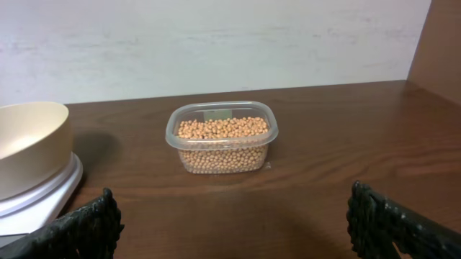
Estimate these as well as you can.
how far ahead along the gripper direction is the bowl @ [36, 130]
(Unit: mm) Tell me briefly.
The bowl @ [36, 130]: 251 mm.
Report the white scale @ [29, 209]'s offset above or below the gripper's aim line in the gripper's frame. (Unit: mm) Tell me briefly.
You'd move 136 mm down.
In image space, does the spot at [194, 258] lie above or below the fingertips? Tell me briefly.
In the 2D image, the spot at [194, 258] is below the fingertips.
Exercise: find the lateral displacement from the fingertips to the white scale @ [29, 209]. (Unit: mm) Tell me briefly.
Best guess: 241 mm left.
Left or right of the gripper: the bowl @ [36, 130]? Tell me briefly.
From what I can see, left.
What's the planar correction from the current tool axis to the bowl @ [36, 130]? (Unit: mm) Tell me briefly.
Shift 299 mm left and 81 mm down.
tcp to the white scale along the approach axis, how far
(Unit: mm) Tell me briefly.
141 mm more.
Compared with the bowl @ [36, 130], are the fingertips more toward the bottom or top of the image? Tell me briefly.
The fingertips are nearer the bottom of the image than the bowl @ [36, 130].
